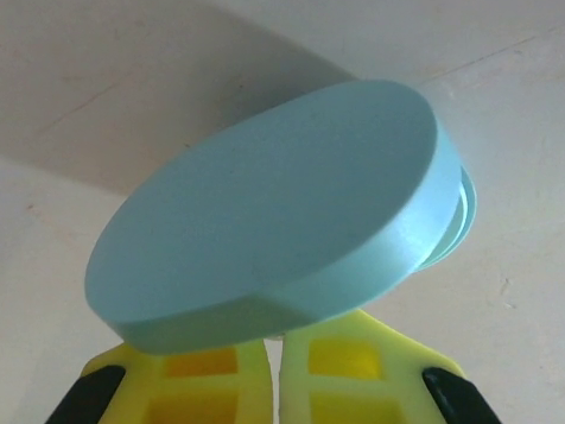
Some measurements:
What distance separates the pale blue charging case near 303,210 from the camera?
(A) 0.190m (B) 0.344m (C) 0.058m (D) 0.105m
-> (C) 0.058m
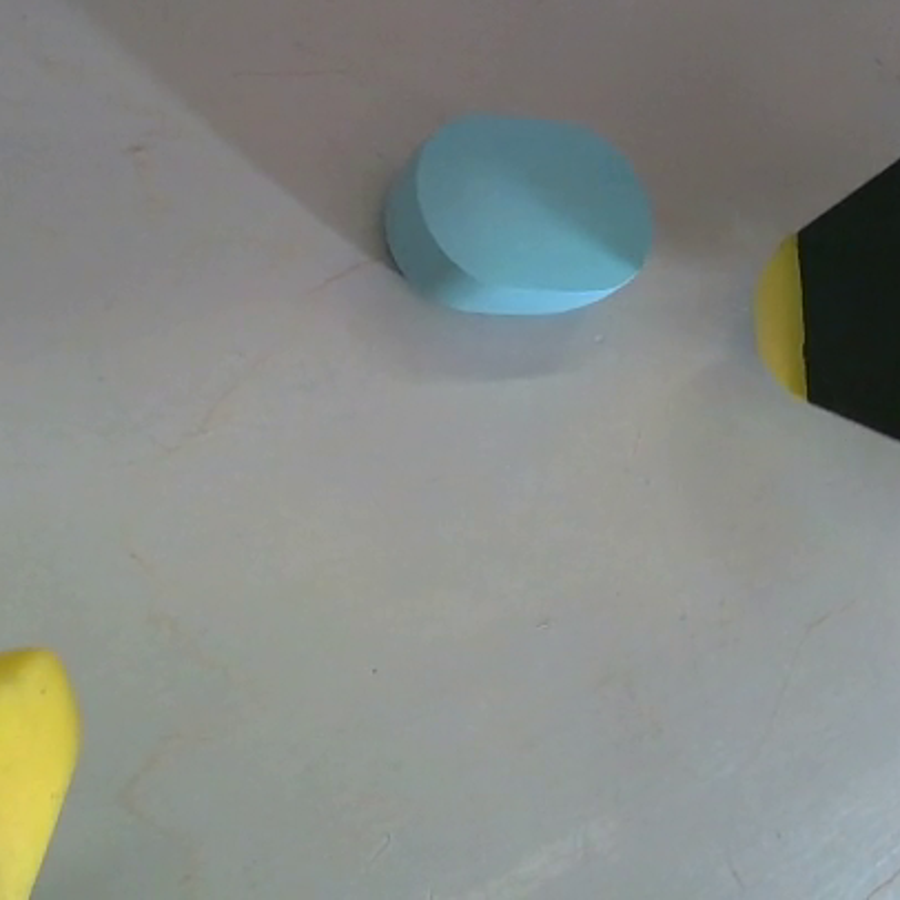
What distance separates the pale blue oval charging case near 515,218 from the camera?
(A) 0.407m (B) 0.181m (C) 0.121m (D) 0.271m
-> (B) 0.181m
